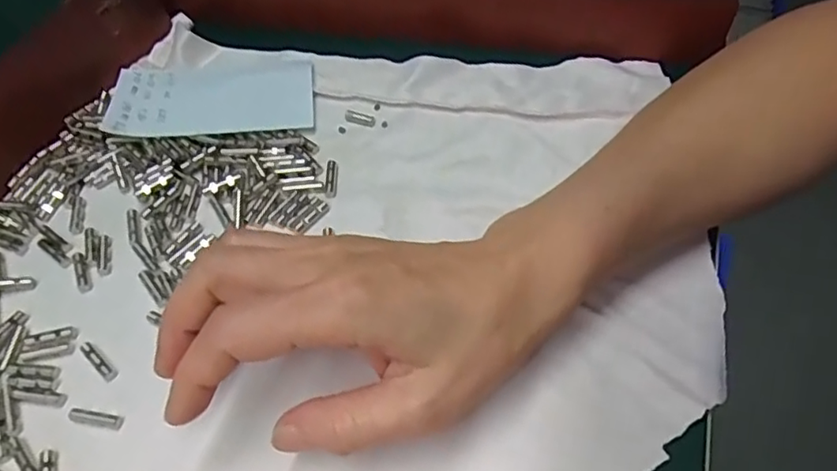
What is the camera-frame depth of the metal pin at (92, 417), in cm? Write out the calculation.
Opposite edges: (68, 413), (123, 423)
Physical size across the line of sight: about 2.1 cm
Size in pixels = sqrt((123 - 68)^2 + (423 - 413)^2) = 56 px
Focal length: about 600 px
Distance = focal length * physical size / size in pixels = 600 * 2.1 / 56 = 22.5 cm
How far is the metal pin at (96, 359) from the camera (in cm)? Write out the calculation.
Opposite edges: (83, 343), (114, 379)
Physical size across the line of sight: about 1.9 cm
Size in pixels = sqrt((114 - 83)^2 + (379 - 343)^2) = 48 px
Distance = focal length * physical size / size in pixels = 600 * 1.9 / 48 = 23.8 cm
